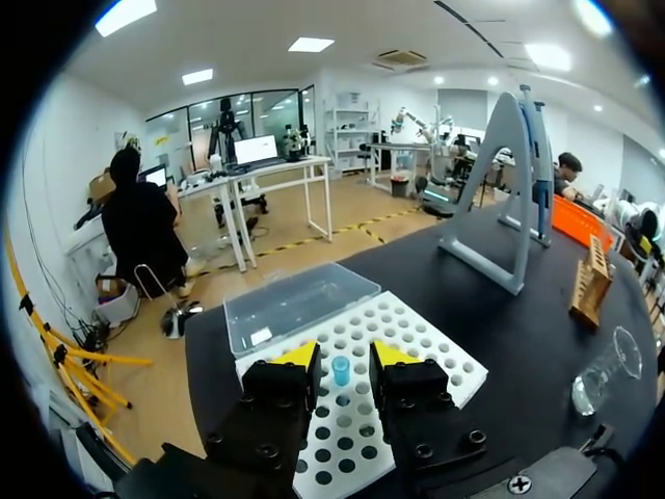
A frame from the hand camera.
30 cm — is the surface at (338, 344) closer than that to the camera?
yes
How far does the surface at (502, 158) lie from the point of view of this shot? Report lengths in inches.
Its depth is about 127.8 in.
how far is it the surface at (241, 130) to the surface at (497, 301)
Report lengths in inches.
I'd say 119.5 in.
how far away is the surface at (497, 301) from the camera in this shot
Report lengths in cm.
Roughly 24.3 cm from the viewpoint.
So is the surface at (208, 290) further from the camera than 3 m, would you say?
no
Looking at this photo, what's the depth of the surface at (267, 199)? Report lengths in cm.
I'd estimate 324.7 cm.
